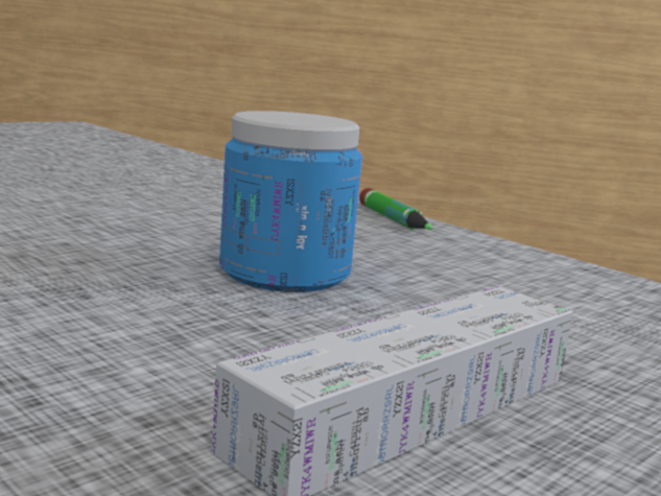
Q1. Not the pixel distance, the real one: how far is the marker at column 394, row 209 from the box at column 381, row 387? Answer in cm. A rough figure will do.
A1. About 42 cm.

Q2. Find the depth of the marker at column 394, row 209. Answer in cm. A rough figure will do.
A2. About 70 cm.

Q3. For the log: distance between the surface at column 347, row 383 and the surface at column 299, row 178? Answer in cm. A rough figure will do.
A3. About 21 cm.

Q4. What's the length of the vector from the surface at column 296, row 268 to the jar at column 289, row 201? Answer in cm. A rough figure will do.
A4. About 4 cm.

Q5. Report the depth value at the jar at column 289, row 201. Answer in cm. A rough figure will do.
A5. About 48 cm.

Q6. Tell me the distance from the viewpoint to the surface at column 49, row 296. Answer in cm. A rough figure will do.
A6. About 45 cm.

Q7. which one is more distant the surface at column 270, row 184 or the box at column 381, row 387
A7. The surface at column 270, row 184.

